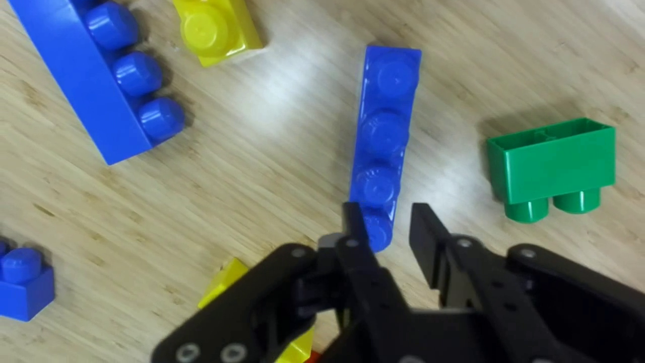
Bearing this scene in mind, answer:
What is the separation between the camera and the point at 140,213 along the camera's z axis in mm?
302

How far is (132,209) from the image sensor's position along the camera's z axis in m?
0.30

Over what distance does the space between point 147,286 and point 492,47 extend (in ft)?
1.09

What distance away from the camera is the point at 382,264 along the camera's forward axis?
0.30m

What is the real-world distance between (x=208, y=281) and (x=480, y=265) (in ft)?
0.87

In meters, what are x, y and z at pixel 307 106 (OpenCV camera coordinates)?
(-0.010, -0.055, 0.261)

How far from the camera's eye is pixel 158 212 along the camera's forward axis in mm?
301

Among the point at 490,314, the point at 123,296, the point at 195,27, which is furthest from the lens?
the point at 123,296

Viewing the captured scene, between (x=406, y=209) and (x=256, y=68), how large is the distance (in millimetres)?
151

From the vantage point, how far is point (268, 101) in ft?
0.86

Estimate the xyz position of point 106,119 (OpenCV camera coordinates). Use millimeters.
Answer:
(-143, -43, 245)

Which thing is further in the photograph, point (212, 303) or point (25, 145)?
point (25, 145)

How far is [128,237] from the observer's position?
31.2 cm

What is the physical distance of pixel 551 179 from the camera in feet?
0.76

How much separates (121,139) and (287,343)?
20.0cm

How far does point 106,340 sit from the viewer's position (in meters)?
0.36

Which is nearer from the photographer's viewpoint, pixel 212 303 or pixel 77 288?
pixel 212 303

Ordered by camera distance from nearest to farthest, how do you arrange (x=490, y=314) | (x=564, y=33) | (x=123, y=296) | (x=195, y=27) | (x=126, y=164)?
1. (x=490, y=314)
2. (x=195, y=27)
3. (x=564, y=33)
4. (x=126, y=164)
5. (x=123, y=296)

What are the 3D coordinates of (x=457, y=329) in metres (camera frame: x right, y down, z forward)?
(0.033, 0.035, 0.089)

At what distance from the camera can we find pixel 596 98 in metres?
0.24

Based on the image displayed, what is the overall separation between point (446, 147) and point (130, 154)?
0.22m

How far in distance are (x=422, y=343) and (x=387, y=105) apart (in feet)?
0.51

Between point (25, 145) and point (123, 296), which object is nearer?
point (25, 145)
